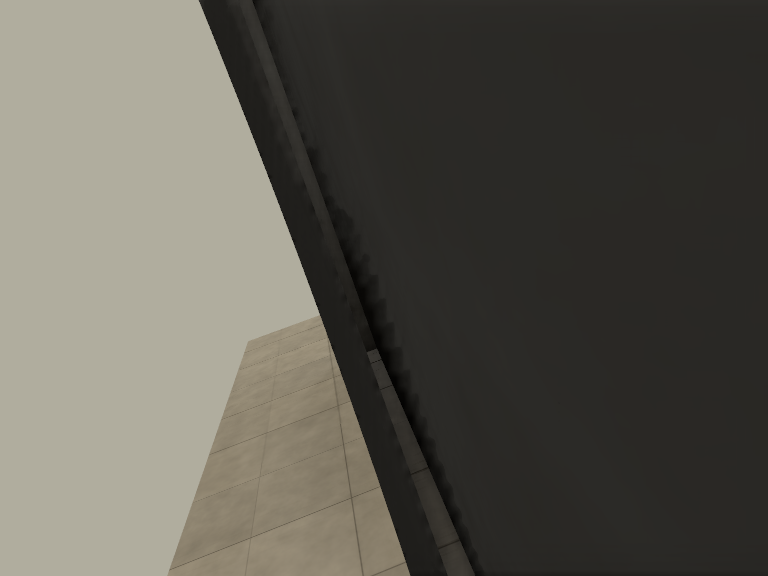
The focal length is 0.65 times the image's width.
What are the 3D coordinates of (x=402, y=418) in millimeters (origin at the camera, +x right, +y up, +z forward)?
(96, -680, 2625)

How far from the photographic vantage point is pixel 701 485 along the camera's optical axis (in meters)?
0.148

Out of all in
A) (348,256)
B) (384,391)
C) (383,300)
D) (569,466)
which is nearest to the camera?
(569,466)

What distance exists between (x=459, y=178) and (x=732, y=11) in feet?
0.611

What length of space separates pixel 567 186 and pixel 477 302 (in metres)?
0.172

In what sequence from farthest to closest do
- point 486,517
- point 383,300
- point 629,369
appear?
point 383,300, point 486,517, point 629,369

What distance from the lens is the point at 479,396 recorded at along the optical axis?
439 millimetres

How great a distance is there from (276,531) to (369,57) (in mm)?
2122

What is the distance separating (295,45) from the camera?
41.18 inches

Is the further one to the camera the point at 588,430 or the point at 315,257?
the point at 588,430

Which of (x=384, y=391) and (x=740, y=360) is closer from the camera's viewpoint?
(x=740, y=360)

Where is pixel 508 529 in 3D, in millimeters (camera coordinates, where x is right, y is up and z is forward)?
(136, -264, 550)

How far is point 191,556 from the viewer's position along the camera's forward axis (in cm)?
211.6

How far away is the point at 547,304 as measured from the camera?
21.4 cm

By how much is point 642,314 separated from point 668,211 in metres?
0.038

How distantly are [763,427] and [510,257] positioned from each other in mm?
134

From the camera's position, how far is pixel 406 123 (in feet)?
1.129

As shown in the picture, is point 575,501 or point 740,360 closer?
point 740,360

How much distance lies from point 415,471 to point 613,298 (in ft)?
7.082

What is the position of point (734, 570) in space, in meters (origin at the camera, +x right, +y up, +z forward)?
(0.102, -0.082, 0.147)

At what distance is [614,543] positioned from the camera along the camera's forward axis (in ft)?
0.781

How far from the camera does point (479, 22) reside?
0.182m

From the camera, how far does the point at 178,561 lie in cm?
211.2
